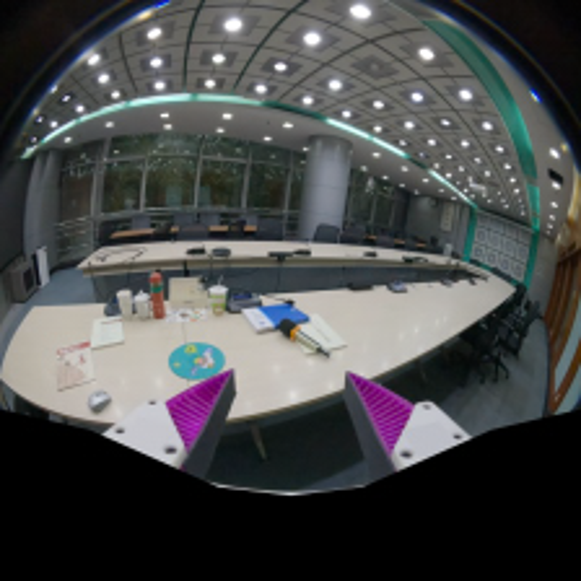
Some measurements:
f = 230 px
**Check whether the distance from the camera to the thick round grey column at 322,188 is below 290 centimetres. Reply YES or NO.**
NO

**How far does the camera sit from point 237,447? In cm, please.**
Close to 113.4 centimetres.

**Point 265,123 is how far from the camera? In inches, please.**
143.5 inches, roughly.

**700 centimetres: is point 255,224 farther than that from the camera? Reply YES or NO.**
NO

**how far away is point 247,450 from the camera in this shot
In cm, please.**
Approximately 112.8 centimetres.

